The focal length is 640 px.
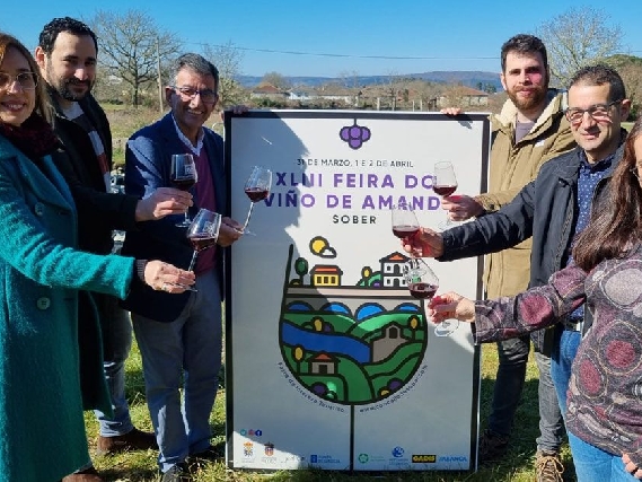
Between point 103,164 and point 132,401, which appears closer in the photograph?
point 103,164

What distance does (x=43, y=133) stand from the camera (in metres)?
2.65

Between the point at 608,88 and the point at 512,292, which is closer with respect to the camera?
the point at 608,88

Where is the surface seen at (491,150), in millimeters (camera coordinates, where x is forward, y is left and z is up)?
(3980, -1061, 562)

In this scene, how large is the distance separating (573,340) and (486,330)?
24.6 inches

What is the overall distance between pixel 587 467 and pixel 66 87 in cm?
319

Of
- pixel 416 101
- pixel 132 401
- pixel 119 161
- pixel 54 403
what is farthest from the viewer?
pixel 416 101

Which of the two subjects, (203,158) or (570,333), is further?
(203,158)

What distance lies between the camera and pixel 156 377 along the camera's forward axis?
11.8 ft

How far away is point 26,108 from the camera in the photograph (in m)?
2.53

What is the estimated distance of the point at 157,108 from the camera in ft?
135

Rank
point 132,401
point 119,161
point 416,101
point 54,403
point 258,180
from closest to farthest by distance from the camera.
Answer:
1. point 54,403
2. point 258,180
3. point 132,401
4. point 119,161
5. point 416,101

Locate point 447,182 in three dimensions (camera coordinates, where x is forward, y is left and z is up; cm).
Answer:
(330, -65, 30)

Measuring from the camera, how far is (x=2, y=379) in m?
2.46

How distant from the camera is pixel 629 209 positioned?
2.21 m

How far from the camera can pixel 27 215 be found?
2.42m

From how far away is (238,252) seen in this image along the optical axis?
3.64m

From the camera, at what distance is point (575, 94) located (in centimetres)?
294

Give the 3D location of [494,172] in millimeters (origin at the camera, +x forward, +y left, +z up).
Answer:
(3929, -1069, 423)

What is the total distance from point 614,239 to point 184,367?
253 cm

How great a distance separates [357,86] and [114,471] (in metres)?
38.3

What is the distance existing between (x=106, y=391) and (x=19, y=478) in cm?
60

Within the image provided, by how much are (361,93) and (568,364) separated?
3147 cm
